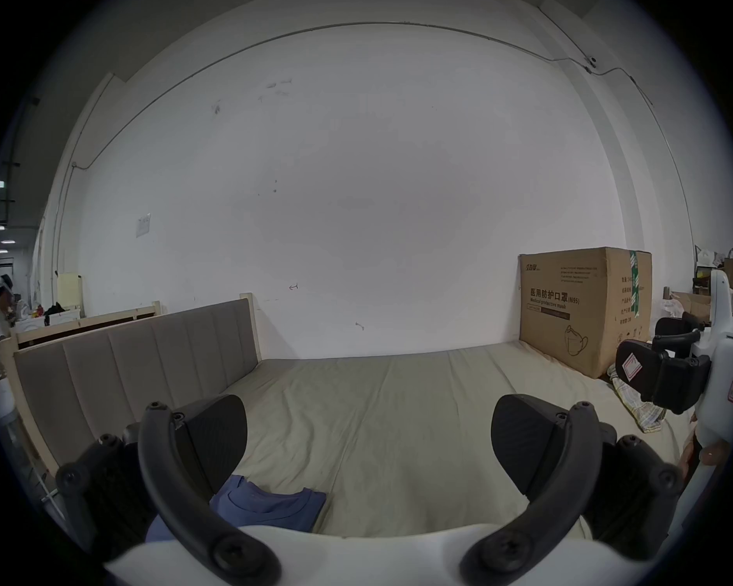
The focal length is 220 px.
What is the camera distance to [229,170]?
3.478 feet

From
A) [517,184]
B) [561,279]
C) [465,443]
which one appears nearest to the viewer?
[465,443]

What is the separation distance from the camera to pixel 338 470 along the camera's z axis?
38.2cm

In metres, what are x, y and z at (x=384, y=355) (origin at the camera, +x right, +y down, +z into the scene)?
(0.091, 0.323, 1.103)

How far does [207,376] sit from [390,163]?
1.30m

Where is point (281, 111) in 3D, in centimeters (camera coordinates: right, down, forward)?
(-54.1, -115.3, 102.1)

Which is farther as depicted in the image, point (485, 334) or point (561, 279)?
point (485, 334)

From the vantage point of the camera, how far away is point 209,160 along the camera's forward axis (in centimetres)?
105.3

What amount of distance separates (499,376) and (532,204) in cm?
102.8

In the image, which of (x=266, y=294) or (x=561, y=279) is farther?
(x=266, y=294)

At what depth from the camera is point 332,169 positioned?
41.51 inches

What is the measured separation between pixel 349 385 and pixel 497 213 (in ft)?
3.76

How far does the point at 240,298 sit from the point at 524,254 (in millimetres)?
1589

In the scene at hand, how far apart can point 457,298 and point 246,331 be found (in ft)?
3.59

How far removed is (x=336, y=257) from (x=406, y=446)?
2.905 feet

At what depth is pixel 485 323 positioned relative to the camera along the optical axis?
1.09m

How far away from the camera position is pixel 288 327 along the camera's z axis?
1.13 metres

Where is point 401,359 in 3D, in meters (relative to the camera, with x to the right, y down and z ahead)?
(0.170, 0.324, 1.038)

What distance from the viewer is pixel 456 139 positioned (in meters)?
1.00

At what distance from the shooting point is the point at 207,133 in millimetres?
1031

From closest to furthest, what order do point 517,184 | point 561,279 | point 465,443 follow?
point 465,443
point 561,279
point 517,184

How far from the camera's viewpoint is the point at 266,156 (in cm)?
105.1
